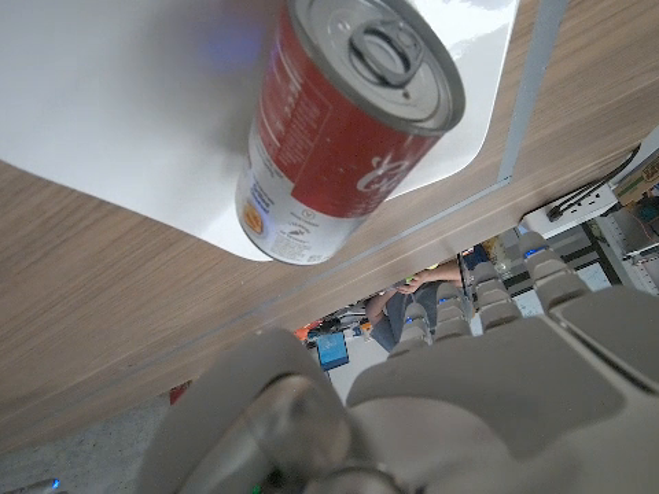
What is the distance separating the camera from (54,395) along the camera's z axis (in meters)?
0.528

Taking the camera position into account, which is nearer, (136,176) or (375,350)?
(136,176)

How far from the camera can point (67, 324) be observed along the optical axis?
1.064ft

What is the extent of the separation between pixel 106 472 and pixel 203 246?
44.47 inches

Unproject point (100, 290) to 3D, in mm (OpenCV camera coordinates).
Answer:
(-193, 35, 285)

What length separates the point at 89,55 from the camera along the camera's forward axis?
11.5 cm

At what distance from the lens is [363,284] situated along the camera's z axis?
580 millimetres

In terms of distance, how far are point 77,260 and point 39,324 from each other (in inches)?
4.76

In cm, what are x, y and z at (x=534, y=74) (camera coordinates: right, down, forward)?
(15.0, -11.5, 21.1)

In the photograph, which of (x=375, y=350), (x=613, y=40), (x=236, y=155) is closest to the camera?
(x=236, y=155)

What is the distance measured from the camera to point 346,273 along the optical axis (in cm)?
48.0

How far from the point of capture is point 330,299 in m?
0.586

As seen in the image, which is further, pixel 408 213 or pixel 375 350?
pixel 375 350

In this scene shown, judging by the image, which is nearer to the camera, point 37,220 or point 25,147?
point 25,147

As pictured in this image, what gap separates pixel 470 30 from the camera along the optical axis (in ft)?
0.463

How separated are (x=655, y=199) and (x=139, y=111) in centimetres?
241.1

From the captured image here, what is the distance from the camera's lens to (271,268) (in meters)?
0.362

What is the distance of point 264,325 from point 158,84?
1.679 feet

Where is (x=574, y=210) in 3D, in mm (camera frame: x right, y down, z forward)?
(438, -60, 498)

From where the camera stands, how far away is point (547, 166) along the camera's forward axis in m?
0.372

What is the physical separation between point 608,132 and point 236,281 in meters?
0.475

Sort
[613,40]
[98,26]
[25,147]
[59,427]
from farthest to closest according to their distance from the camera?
[59,427] → [613,40] → [25,147] → [98,26]
